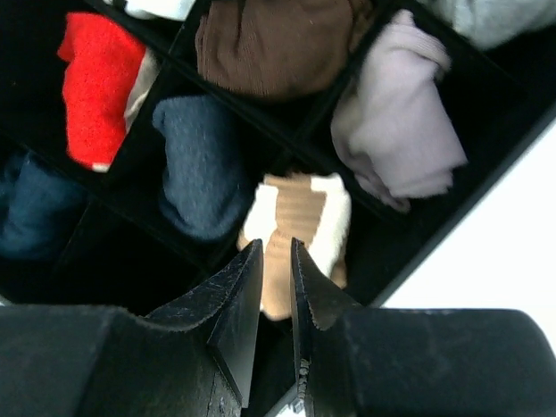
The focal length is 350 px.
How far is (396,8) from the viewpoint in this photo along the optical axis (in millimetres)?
159

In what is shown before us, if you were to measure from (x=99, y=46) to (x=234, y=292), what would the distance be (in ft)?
0.549

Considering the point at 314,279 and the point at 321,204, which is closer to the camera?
the point at 314,279

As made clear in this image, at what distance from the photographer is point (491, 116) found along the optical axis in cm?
17.0

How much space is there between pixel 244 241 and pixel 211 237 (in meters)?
0.024

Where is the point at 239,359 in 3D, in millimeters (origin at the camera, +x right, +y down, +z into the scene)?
(-9, 37, 86)

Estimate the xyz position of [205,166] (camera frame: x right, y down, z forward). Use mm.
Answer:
(-41, -24, 200)

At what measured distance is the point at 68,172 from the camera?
20.4 centimetres

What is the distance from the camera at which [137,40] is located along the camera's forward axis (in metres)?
0.187

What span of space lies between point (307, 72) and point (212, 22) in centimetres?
5.3

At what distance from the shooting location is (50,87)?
210 mm

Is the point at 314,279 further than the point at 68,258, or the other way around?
the point at 68,258

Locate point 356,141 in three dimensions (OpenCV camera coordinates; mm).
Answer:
(43, -36, 190)

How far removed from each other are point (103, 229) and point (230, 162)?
0.096 meters

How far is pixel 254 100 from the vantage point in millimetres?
190

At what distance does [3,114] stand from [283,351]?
0.728 feet

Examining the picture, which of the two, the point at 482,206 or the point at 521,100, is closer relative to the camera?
the point at 521,100

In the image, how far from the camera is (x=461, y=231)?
23.0cm

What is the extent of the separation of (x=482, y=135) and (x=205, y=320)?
16.2 centimetres

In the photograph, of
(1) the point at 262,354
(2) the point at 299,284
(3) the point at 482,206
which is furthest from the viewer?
(1) the point at 262,354

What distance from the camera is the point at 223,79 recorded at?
0.178 metres

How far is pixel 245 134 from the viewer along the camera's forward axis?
22.1 centimetres

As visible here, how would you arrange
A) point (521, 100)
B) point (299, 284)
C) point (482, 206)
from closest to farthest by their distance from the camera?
point (299, 284)
point (521, 100)
point (482, 206)
